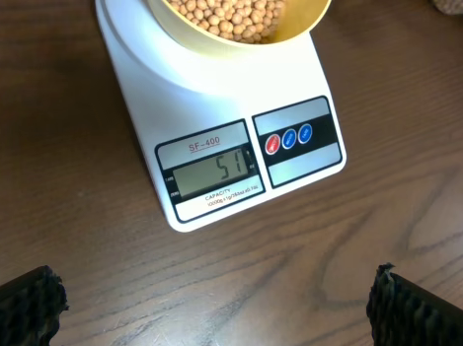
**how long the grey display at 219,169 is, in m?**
I'd say 0.050 m.

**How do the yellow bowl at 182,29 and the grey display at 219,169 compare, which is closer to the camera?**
The closer one is the yellow bowl.

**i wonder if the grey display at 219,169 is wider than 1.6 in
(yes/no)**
no

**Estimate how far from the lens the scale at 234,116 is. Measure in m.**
0.225 m or so.

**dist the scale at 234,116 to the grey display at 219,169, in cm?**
Roughly 3.8 cm in a straight line.

